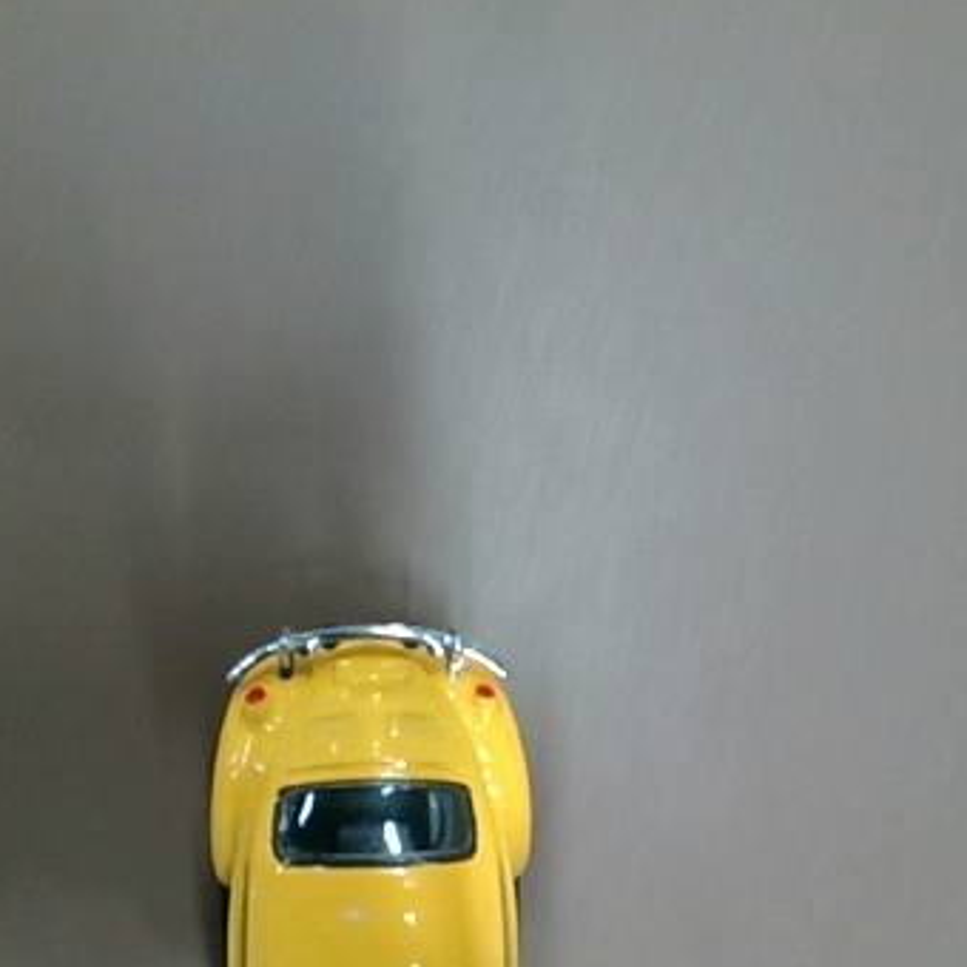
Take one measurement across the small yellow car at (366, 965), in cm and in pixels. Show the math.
True size ≈ 3.8 cm
Edge pixels: (228, 965), (516, 965)
Size in the image = 516 − 228 = 288 px
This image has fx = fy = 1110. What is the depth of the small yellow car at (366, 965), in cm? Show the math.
Depth = focal length × true size ÷ size in the image = 1110 × 3.8 ÷ 288 = 14.6 cm
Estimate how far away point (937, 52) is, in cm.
18.1
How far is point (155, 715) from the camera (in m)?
0.187
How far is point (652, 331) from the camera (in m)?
0.184
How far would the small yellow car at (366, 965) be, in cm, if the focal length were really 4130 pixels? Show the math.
Depth = focal length × true size ÷ size in the image = 4130 × 3.8 ÷ 288 = 54.5 cm
